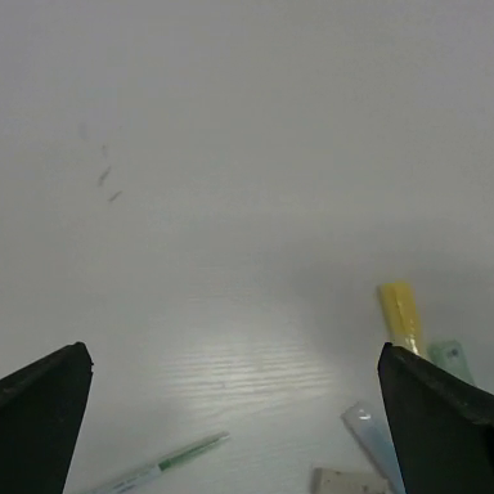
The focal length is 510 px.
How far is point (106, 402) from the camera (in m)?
0.340
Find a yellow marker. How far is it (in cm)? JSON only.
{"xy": [398, 302], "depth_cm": 40.5}
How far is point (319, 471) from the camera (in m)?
0.367
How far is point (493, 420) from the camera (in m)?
0.088
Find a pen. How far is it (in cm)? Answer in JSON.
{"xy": [140, 476], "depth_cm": 33.4}
